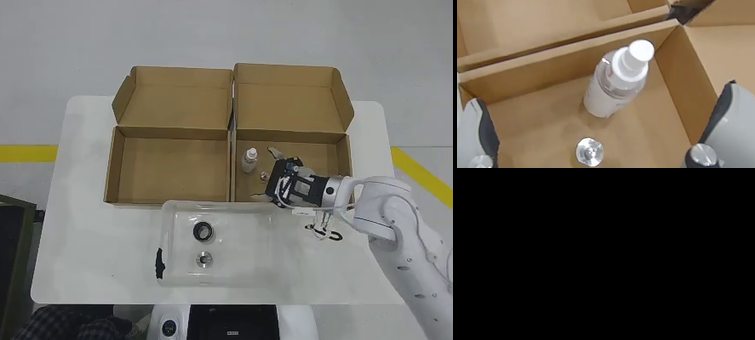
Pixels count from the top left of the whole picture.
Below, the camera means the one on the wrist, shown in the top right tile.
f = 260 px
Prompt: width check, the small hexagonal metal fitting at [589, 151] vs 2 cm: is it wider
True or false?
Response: True.

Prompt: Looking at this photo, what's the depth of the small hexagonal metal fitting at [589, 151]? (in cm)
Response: 26.8 cm.

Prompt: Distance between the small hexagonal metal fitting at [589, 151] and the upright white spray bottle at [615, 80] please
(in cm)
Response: 10.9 cm.

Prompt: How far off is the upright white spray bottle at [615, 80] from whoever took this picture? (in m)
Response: 0.187 m.

